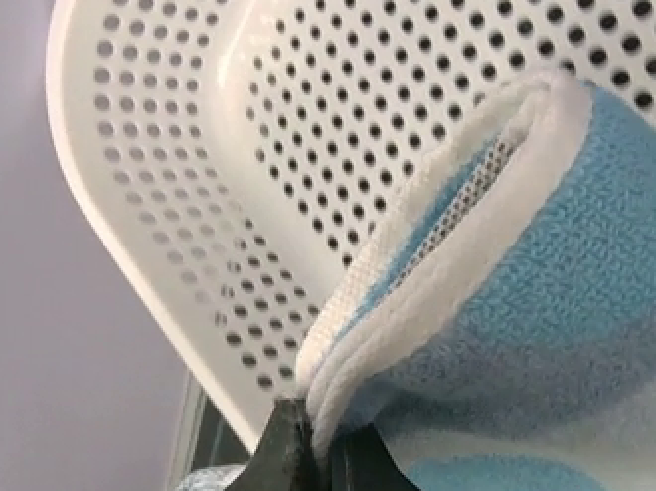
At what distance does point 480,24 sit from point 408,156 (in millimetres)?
59

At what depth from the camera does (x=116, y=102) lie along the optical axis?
36.4 centimetres

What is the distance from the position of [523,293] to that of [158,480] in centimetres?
44.8

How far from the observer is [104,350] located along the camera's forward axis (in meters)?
0.446

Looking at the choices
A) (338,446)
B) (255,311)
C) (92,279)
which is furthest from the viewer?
(92,279)

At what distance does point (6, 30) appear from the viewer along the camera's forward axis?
13.28 inches

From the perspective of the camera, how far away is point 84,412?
17.87 inches

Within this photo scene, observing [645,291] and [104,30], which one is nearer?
[645,291]

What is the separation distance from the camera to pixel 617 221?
0.120 metres

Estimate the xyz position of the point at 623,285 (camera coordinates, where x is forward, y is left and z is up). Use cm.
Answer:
(12.3, -4.7, -0.6)

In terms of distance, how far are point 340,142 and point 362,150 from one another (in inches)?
0.49

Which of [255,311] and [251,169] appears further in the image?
[251,169]

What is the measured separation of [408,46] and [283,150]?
8.4 centimetres

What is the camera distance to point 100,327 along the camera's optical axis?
0.439 metres

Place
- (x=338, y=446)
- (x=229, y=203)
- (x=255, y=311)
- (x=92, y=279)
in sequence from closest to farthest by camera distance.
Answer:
(x=338, y=446) → (x=255, y=311) → (x=229, y=203) → (x=92, y=279)

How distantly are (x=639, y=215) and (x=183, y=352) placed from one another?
232mm

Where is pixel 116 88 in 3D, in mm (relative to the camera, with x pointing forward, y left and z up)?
(363, 95, 70)

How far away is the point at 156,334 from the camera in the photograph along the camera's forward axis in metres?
0.476

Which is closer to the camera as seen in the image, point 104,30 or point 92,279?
point 104,30

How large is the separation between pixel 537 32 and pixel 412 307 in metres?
0.212

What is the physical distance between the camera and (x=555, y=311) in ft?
0.400

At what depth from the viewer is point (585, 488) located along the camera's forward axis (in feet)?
0.454

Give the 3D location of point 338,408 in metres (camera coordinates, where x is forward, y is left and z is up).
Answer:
(0.122, -0.002, -0.026)
